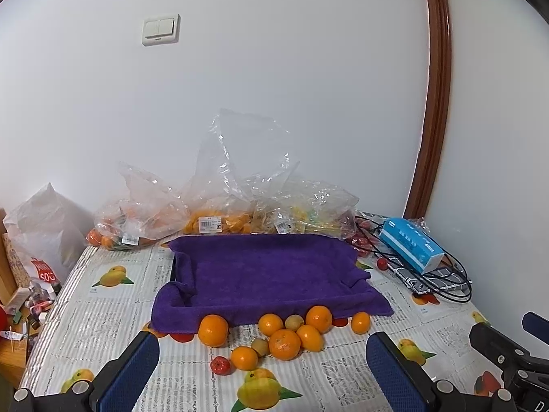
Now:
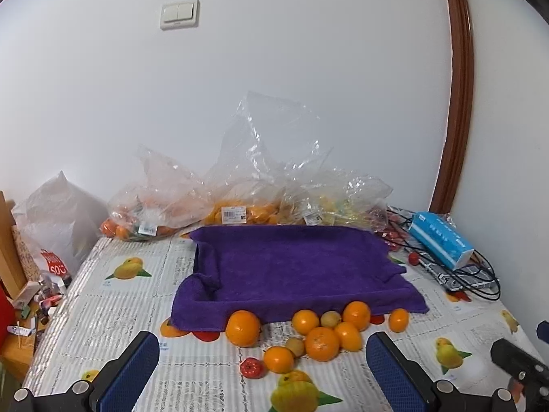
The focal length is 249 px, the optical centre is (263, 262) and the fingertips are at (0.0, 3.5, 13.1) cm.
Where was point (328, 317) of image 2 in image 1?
[291, 320]
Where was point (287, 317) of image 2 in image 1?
[254, 321]
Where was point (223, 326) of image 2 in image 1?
[196, 329]
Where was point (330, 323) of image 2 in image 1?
[293, 326]
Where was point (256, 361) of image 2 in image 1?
[224, 359]
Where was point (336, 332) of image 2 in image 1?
[298, 334]
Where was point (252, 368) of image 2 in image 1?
[220, 365]
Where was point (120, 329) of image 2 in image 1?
[106, 332]
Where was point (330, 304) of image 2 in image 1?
[293, 308]
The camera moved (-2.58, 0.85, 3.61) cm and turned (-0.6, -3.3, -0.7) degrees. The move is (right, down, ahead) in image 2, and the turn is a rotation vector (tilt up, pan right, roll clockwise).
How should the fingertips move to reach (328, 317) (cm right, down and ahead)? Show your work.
In image 1: (291, 320)
Lens distortion: too large to triangulate
Estimated depth ≈ 31.6 cm
Right of the camera ≈ 8.6 cm
Down from the camera ≈ 7.2 cm
Offset = (right, down, depth) − fingertips = (8.6, 7.2, 31.6) − (0.0, 3.5, 13.1) = (8.6, 3.7, 18.5) cm
Between the fingers? no
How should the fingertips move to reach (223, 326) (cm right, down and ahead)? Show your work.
In image 1: (196, 329)
Lens distortion: too large to triangulate
Estimated depth ≈ 30.8 cm
Right of the camera ≈ -5.1 cm
Down from the camera ≈ 8.1 cm
Offset = (right, down, depth) − fingertips = (-5.1, 8.1, 30.8) − (0.0, 3.5, 13.1) = (-5.1, 4.6, 17.7) cm
Between the fingers? no
